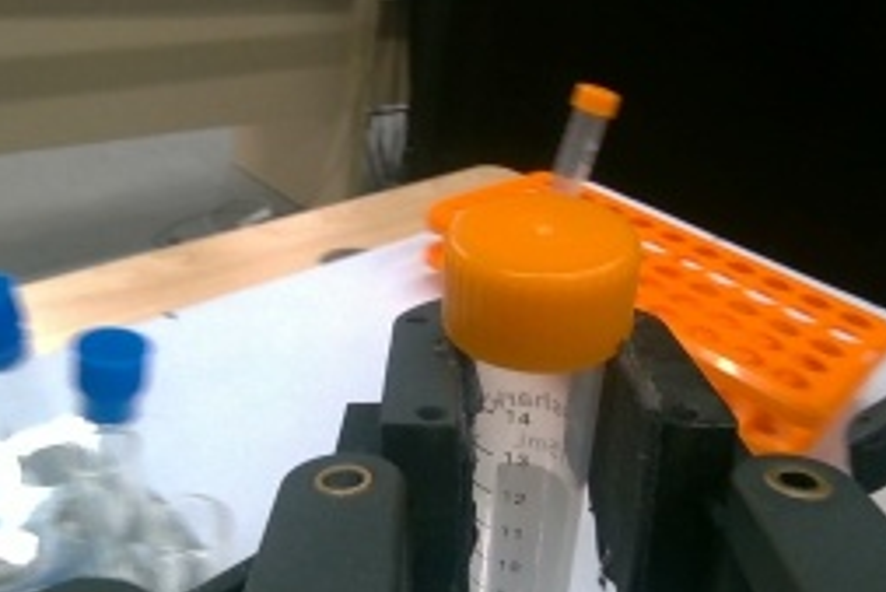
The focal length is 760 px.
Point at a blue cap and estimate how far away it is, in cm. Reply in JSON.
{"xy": [113, 348], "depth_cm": 16.8}
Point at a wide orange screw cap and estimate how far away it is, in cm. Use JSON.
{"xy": [541, 250], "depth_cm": 8.8}
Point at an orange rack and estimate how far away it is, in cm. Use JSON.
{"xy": [786, 345], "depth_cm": 36.7}
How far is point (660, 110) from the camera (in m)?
1.219
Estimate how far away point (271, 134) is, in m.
2.036
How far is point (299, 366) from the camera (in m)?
0.380
